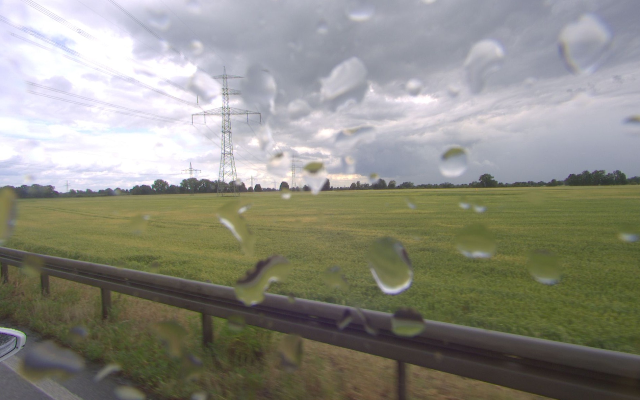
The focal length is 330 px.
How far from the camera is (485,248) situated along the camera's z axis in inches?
612

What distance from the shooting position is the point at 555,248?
15.3 meters

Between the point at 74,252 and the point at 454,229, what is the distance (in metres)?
21.4

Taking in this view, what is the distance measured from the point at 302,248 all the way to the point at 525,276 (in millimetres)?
8991

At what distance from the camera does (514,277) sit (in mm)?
10323

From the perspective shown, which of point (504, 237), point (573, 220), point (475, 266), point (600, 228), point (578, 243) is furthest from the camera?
point (573, 220)

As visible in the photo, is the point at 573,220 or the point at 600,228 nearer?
the point at 600,228

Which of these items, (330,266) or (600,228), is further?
(600,228)

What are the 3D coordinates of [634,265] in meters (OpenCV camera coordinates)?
(10.94, 2.20, 11.55)

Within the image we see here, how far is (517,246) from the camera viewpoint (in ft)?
52.7

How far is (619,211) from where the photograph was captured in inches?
1408

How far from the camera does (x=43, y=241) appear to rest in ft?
57.9

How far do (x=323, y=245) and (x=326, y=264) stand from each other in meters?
3.89

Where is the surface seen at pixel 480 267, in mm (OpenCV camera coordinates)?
(5538, 2252, 11425)

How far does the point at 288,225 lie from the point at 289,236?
6.39 m

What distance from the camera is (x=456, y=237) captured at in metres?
18.7

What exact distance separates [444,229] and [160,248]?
691 inches

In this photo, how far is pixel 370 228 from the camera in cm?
2385

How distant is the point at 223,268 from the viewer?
36.2 feet

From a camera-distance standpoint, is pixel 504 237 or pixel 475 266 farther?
pixel 504 237

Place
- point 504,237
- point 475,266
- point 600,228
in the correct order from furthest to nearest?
point 600,228 → point 504,237 → point 475,266

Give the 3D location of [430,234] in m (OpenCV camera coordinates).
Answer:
(6.76, 2.05, 20.28)

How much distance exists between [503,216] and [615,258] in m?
20.3
